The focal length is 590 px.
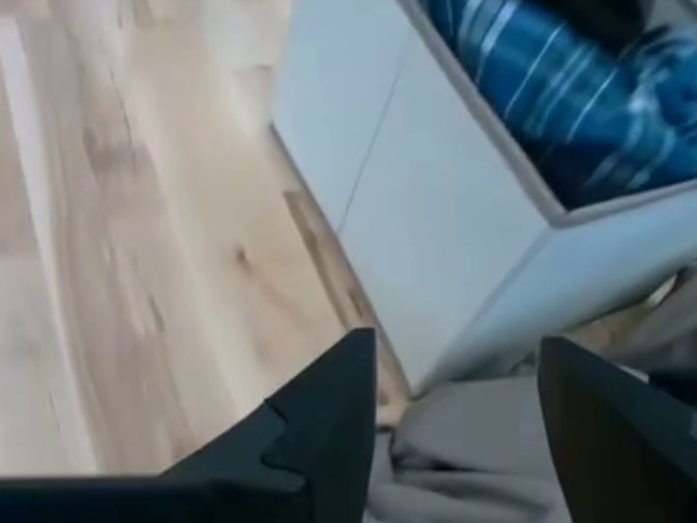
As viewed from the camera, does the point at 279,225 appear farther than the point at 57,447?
Yes

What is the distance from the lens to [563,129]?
332 millimetres

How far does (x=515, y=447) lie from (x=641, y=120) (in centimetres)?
19.9

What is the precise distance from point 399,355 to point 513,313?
10.8 cm

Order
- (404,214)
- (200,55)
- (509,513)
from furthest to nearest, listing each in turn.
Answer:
(200,55) → (404,214) → (509,513)

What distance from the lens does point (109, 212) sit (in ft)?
1.46

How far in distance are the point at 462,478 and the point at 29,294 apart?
0.29 meters

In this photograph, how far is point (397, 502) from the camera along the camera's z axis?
29.0 cm

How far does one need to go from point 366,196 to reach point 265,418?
347 millimetres

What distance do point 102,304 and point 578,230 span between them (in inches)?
12.01

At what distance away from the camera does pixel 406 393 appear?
16.42 inches

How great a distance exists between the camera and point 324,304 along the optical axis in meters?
0.44

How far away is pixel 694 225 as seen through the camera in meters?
0.36

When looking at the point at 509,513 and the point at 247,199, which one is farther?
the point at 247,199

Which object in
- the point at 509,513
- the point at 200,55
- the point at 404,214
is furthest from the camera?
the point at 200,55

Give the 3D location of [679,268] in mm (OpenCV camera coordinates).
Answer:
(270, 6, 452)

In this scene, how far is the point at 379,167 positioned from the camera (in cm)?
38.6

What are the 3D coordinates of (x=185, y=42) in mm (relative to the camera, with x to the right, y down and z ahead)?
(-154, -210, 576)

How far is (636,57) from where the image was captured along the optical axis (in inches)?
14.07

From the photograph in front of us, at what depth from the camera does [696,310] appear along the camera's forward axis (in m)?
0.41

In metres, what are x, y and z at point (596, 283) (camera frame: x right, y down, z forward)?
(0.163, 0.014, 0.371)

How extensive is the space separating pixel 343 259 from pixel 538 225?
0.23m

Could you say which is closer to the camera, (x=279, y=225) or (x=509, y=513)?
(x=509, y=513)
